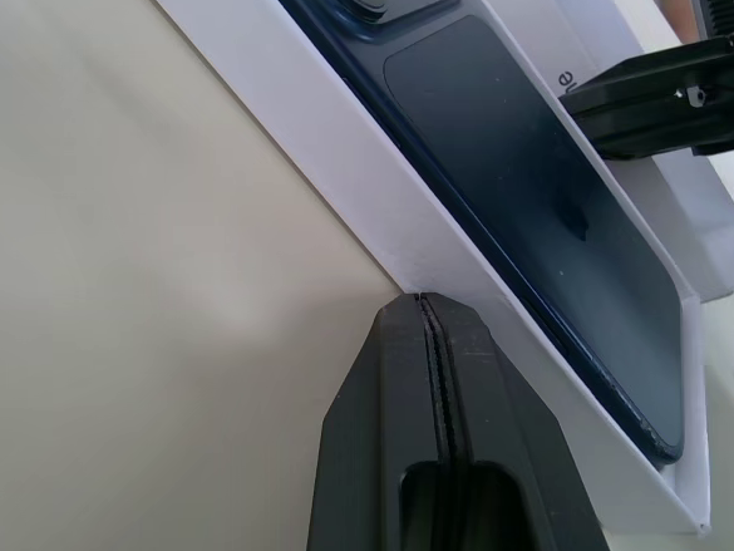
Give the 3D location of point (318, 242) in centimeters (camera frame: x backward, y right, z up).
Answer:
(-10.0, -1.0, 0.6)

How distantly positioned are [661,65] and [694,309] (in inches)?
3.06

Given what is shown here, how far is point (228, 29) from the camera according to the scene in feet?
0.304

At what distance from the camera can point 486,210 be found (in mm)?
94

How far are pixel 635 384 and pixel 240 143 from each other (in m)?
0.096

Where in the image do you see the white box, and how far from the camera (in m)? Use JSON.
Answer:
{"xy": [349, 177], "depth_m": 0.096}

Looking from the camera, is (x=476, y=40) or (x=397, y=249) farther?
(x=476, y=40)

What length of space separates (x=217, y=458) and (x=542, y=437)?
0.047 metres

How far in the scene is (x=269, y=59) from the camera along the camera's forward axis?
0.302 ft

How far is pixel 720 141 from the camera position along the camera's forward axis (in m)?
0.147

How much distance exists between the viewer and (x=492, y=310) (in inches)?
3.68

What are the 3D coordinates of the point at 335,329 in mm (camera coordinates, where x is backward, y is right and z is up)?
(-96, -6, -10)

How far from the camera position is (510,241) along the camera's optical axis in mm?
95

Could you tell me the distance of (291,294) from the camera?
3.66 inches

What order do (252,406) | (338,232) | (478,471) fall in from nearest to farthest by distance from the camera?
(478,471) → (252,406) → (338,232)

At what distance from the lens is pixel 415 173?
9.0 cm

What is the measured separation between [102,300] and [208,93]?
1.89 inches

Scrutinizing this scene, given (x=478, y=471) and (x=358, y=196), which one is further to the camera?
(x=358, y=196)
